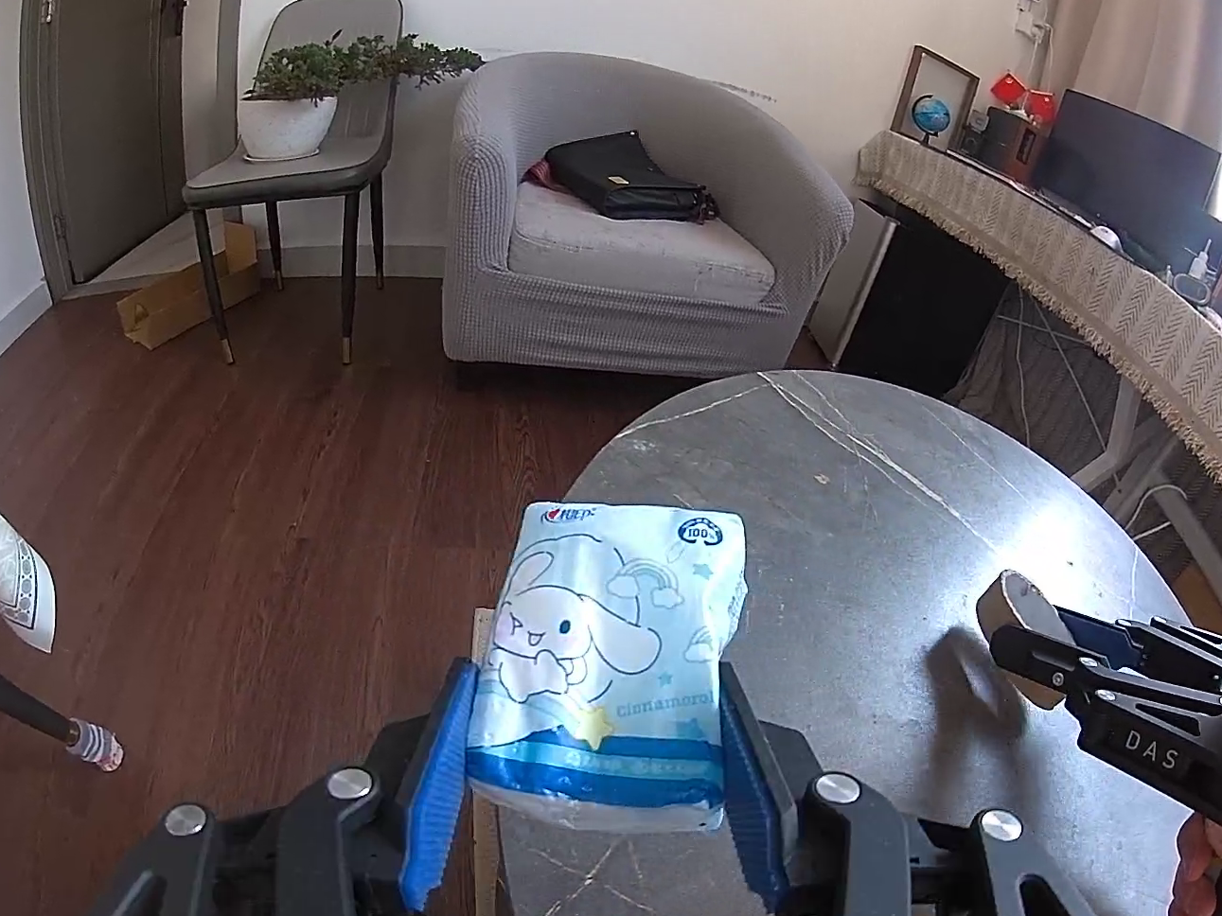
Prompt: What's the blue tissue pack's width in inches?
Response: 1.8

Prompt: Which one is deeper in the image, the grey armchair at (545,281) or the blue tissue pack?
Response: grey armchair

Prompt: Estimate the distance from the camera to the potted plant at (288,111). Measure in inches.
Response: 31.7

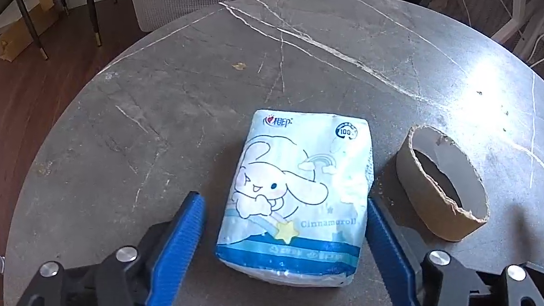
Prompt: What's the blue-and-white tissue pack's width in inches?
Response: 2.2

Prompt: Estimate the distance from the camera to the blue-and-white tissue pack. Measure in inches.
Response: 4.0

